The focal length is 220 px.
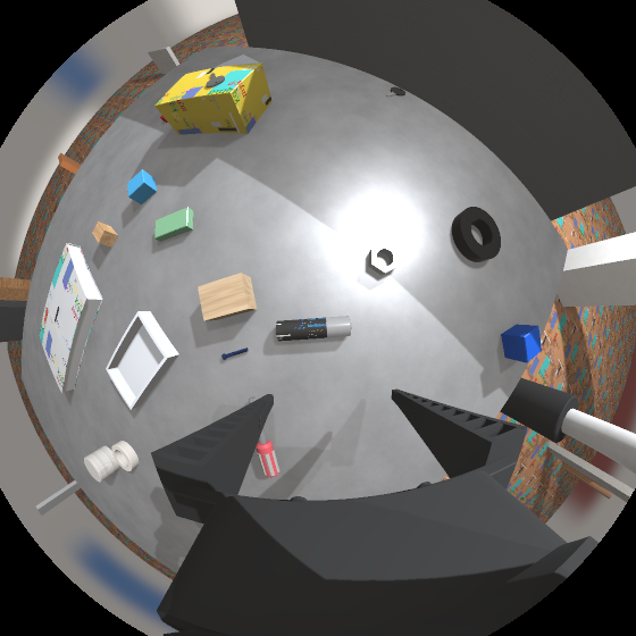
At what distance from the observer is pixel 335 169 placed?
0.21 m

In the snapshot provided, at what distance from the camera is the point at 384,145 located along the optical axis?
20.4 cm

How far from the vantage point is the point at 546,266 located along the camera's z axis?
0.654 feet

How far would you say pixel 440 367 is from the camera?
20.6cm

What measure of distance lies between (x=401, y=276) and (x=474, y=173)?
0.641ft

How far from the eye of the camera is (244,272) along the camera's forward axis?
21.0cm

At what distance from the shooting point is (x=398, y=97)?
201 millimetres

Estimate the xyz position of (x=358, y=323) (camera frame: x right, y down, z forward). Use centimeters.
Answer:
(3.8, 0.5, 20.8)

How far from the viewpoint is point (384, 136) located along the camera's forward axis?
20.4 centimetres

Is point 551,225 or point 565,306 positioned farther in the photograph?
point 565,306

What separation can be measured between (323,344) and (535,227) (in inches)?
13.89

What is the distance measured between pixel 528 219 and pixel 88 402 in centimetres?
76.3

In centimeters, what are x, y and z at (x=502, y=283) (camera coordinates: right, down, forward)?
(22.1, -4.1, 20.3)

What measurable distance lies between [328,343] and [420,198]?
0.19 m

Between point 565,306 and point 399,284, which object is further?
point 565,306

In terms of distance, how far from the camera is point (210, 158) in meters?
0.21

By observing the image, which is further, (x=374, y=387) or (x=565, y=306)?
(x=565, y=306)
